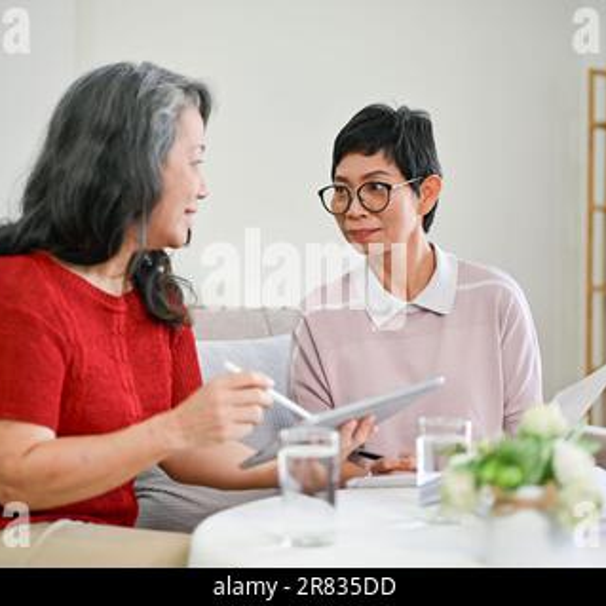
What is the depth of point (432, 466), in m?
1.24
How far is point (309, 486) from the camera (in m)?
1.10
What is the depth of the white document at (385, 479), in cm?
145.4
